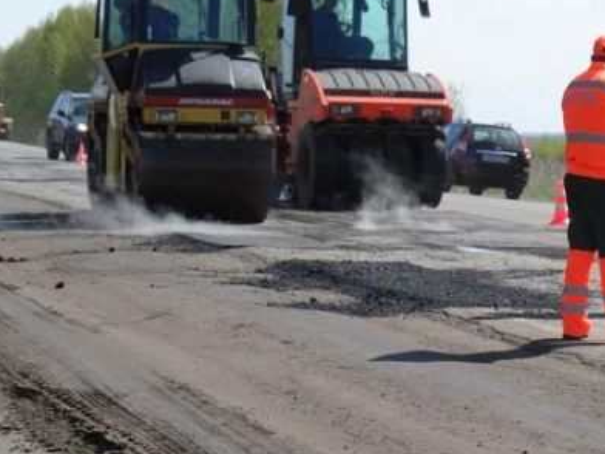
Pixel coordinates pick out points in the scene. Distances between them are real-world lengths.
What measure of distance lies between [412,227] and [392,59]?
322cm

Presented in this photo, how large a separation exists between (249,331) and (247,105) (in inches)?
331

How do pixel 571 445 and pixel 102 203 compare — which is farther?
pixel 102 203

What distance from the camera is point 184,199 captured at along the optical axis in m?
19.4

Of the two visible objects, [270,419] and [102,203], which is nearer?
[270,419]

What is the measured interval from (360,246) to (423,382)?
862cm

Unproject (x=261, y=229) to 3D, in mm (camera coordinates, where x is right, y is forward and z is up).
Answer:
(-458, 19593, -26)

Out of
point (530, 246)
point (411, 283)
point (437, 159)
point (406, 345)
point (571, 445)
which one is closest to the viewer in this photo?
point (571, 445)

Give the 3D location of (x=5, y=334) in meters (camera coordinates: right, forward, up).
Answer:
(-1.80, 10.63, -0.65)

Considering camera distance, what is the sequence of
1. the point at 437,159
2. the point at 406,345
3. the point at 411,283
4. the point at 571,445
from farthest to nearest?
the point at 437,159 → the point at 411,283 → the point at 406,345 → the point at 571,445

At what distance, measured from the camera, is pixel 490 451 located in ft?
23.8

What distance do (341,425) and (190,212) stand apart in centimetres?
1212

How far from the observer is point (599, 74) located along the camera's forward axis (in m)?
10.6

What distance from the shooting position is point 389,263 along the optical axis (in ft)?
50.6

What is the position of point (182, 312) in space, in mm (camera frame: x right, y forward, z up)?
(-804, 11785, -576)

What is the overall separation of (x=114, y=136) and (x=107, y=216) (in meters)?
1.32

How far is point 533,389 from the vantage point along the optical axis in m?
8.74

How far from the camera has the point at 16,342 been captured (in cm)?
1029

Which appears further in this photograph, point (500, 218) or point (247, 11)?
point (500, 218)

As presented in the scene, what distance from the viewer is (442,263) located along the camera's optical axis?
15737 mm

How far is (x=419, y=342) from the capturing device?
10446 mm

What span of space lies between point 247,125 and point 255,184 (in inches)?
26.7

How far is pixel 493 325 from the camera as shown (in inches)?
441
